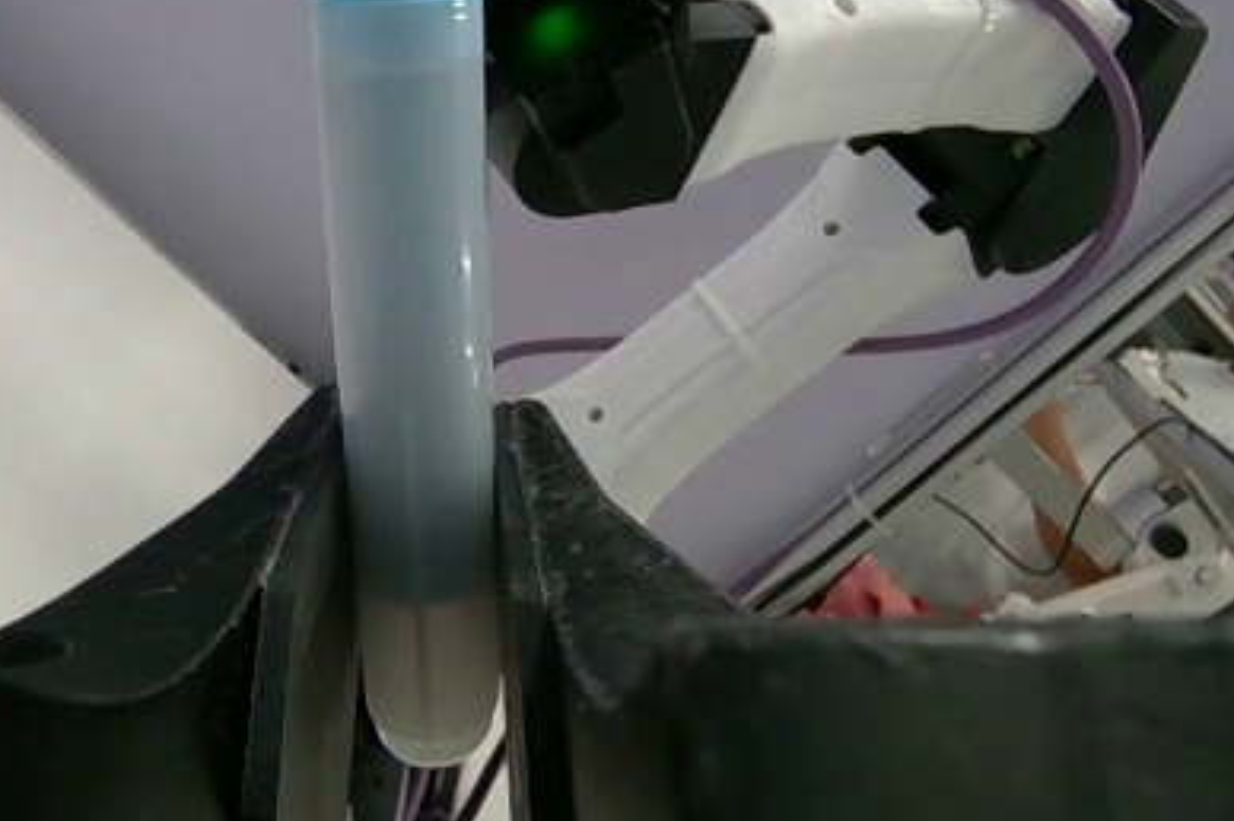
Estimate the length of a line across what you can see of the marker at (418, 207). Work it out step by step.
Physical span: about 1.3 cm
Edge pixels: (327, 210), (486, 206)
Span in pixels = sqrt((486 - 327)^2 + (210 - 206)^2) = 159 px
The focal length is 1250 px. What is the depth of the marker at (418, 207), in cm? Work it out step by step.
Distance = focal length * physical span / span in pixels = 1250 * 1.3 / 159 = 10.2 cm
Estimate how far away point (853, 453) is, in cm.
84.2
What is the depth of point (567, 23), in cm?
28.9
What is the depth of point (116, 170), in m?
0.807
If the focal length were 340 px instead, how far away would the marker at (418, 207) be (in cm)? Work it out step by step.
Distance = focal length * physical span / span in pixels = 340 * 1.3 / 159 = 2.8 cm
